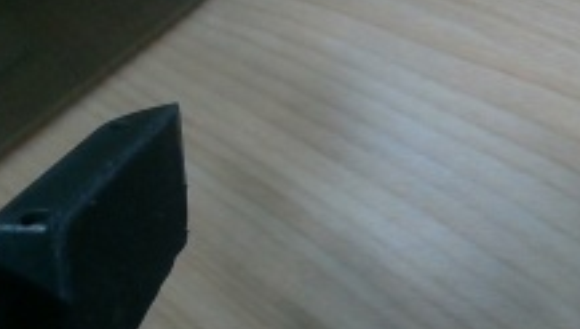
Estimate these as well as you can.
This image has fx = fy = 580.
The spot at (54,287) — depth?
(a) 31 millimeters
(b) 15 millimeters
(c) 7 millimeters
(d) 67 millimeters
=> (d)
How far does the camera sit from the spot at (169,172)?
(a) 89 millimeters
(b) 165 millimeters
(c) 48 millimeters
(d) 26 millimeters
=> (a)
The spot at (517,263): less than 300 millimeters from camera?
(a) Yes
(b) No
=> (a)
